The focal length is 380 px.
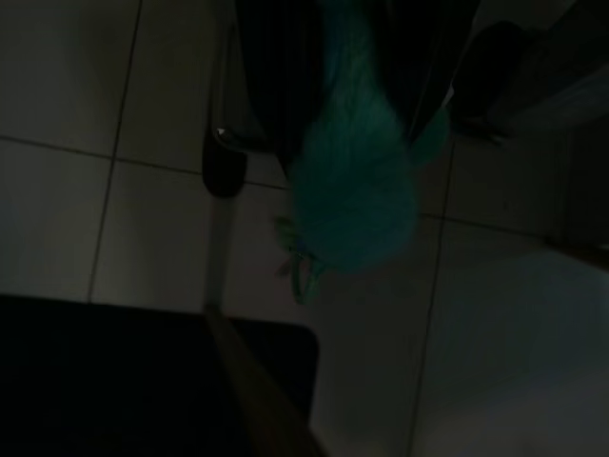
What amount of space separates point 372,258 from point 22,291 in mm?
654

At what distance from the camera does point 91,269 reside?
1.899ft

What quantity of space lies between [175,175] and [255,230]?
156 mm

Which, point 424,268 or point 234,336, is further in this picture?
point 424,268

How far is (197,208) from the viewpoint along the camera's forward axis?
613 millimetres

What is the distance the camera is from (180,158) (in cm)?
60.6

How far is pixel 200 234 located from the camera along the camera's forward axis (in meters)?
0.614

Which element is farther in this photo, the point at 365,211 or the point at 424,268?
the point at 424,268

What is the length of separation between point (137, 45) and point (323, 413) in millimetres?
681

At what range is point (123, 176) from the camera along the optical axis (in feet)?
1.932

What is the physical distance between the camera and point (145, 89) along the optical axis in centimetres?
59.0

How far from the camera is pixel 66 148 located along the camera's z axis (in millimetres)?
573

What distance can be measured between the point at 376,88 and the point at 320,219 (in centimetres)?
2.7

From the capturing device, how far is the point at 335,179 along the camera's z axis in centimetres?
7.3

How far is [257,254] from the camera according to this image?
0.632m

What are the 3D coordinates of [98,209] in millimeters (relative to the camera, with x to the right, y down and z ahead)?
(-320, -39, 581)

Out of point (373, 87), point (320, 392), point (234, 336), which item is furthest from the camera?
point (320, 392)

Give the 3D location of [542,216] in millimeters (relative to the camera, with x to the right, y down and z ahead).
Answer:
(490, -39, 772)

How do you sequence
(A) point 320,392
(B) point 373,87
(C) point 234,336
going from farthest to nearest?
(A) point 320,392 → (C) point 234,336 → (B) point 373,87

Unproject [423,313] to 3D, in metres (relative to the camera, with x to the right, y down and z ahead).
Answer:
(0.219, 0.145, 0.695)

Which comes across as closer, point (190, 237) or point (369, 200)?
point (369, 200)
